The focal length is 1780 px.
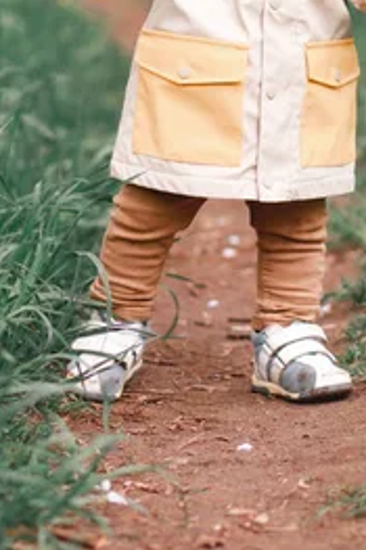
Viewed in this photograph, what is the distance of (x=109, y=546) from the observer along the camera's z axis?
104 inches

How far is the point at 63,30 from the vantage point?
17.3ft

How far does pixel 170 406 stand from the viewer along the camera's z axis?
131 inches

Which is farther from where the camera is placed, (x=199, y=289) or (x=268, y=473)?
(x=199, y=289)

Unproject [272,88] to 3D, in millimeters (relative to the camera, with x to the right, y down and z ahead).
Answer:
(161, -334, 3185)

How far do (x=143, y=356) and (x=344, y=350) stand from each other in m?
0.40

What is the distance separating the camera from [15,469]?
8.64 ft

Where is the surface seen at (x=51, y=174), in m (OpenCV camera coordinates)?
(-0.28, -0.22, 3.82)

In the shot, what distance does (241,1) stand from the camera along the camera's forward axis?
317 cm

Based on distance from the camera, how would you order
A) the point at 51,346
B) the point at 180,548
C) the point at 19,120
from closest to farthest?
the point at 180,548 → the point at 51,346 → the point at 19,120

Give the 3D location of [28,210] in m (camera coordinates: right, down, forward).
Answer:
(-0.28, -0.12, 3.26)

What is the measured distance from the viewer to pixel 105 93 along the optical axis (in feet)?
16.6

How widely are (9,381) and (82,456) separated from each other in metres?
0.32

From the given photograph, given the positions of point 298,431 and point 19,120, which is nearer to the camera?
point 298,431

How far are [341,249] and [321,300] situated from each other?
418 mm

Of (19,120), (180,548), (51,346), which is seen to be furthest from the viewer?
(19,120)

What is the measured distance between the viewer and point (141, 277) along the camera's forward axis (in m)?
3.36

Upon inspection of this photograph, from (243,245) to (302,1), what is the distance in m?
1.24

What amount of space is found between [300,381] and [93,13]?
10.2 ft

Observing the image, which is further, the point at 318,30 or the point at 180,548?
the point at 318,30

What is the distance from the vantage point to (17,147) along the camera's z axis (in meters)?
3.84

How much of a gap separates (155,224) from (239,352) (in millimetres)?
502

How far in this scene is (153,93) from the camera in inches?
125
